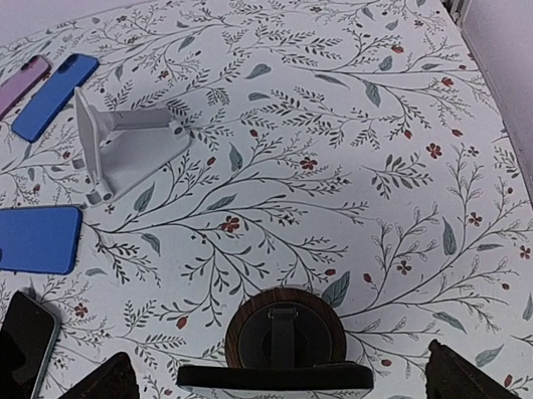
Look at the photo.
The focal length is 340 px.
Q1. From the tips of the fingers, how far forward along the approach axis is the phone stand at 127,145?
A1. 10.6 inches

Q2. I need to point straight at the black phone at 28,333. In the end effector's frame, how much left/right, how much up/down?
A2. 9.3 inches to the left; 5.3 inches down

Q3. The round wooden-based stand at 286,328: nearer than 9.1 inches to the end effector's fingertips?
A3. Yep

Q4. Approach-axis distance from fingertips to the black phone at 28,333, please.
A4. 4.3 inches

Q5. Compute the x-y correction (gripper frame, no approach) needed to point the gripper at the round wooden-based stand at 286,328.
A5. 0.2 inches to the right; 3.7 inches down

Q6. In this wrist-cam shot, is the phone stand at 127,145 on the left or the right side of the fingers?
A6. Left

